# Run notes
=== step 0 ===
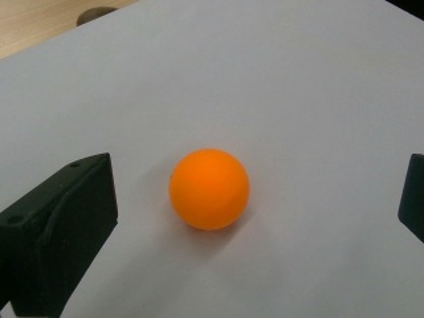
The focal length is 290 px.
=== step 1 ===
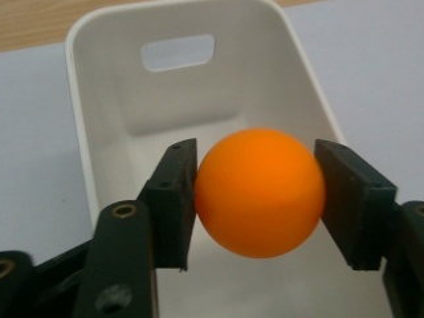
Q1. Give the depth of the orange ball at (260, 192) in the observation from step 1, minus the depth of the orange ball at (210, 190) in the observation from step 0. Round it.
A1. -5cm

